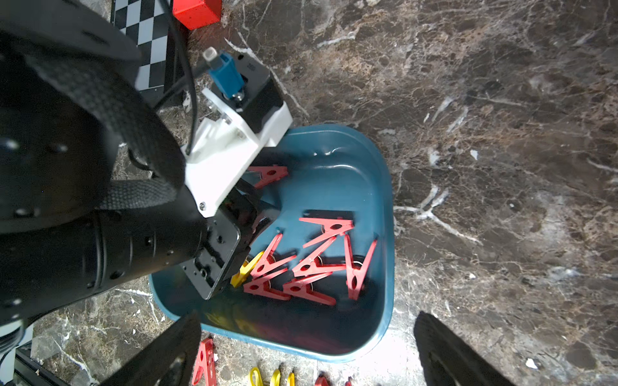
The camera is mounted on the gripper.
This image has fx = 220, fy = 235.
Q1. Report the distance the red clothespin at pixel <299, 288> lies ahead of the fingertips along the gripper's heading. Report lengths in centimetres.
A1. 10.2

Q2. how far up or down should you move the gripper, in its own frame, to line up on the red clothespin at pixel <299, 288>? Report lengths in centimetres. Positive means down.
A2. +9.3

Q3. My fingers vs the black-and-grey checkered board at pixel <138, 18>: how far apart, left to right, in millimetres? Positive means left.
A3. +249

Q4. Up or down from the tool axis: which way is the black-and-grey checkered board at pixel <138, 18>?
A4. up

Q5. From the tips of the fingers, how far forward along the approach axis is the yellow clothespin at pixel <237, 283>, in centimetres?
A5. 12.1

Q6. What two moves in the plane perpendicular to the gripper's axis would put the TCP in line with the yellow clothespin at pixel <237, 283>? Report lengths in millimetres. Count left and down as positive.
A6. (+81, +107)

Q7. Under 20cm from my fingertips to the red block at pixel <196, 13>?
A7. nope

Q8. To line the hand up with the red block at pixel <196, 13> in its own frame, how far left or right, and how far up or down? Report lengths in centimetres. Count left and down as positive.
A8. (+14.9, -16.5)

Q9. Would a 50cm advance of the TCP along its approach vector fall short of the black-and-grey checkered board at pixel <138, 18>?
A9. nope

